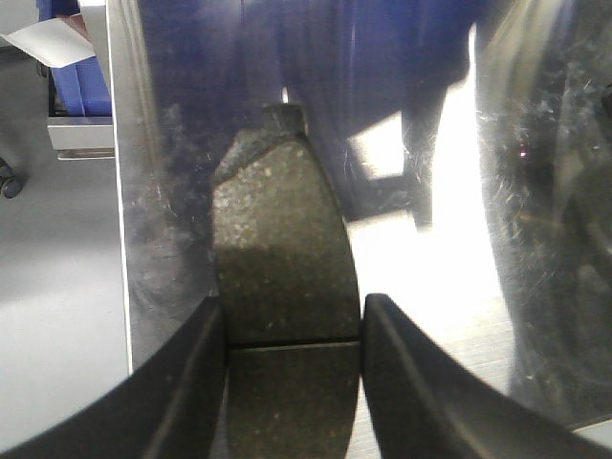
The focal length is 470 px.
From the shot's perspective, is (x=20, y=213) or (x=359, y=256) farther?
(x=20, y=213)

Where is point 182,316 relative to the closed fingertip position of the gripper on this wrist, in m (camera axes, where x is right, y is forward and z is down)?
(-0.071, 0.168, 0.037)

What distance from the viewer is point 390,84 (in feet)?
1.309

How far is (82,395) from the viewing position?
0.975m

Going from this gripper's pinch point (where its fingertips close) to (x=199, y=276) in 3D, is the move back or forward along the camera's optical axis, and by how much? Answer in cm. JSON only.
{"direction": "forward", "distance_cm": 18.1}

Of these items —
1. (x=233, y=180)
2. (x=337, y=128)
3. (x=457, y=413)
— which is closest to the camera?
(x=457, y=413)

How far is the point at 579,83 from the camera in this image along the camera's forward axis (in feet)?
1.417

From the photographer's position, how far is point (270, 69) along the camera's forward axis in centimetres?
39.0

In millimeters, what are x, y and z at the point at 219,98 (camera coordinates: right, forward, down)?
(-61, 370, -86)

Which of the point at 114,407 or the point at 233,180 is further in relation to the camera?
the point at 233,180

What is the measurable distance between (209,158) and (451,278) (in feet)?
0.625

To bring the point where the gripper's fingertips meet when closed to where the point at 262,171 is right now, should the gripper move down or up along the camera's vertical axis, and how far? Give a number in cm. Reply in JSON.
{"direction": "up", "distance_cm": 3.8}

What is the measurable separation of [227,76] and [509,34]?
0.271 metres

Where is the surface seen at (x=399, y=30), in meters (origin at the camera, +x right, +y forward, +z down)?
(0.093, 0.432, -0.161)

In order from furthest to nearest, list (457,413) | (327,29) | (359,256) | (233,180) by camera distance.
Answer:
(327,29) > (359,256) > (233,180) > (457,413)

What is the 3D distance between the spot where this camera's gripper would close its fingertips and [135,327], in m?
0.194

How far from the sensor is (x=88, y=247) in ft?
3.686

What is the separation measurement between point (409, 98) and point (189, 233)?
0.702 ft

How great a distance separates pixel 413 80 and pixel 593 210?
17.4 cm

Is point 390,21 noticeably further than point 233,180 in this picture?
Yes

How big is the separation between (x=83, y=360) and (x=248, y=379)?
1037 millimetres

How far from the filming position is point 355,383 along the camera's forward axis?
0.380ft

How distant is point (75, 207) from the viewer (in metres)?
1.164

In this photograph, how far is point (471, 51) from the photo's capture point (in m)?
0.431

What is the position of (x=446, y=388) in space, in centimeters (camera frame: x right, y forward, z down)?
(2.4, 7.6, 2.9)

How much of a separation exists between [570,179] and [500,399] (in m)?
0.359

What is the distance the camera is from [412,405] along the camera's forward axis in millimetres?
80
